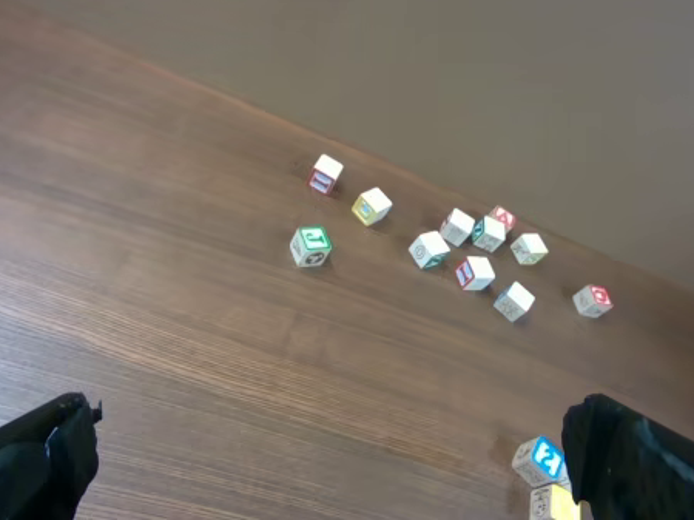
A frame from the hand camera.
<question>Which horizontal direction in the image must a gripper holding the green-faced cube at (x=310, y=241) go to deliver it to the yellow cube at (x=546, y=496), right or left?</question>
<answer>Right</answer>
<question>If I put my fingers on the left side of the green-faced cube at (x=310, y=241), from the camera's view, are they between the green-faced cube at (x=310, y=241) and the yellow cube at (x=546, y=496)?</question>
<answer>No</answer>
